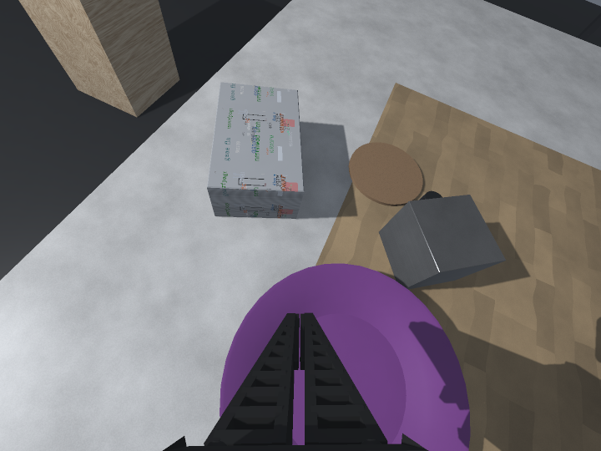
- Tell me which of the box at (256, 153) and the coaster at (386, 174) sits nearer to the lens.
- the box
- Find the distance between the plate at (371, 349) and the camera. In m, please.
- 0.226m
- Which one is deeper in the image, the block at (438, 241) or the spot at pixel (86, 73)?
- the spot at pixel (86, 73)
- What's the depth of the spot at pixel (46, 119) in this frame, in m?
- 1.243m
